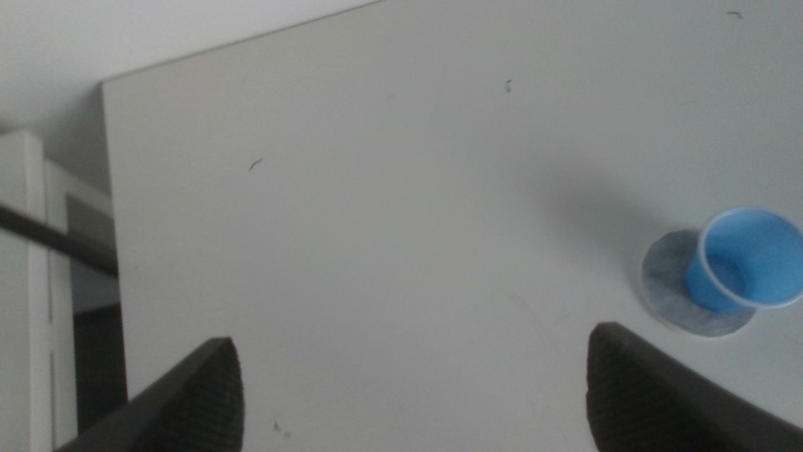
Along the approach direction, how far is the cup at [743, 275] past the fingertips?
283 millimetres.
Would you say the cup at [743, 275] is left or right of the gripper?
Right.
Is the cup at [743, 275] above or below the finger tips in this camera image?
Above.
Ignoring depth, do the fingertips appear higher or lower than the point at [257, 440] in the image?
Higher.
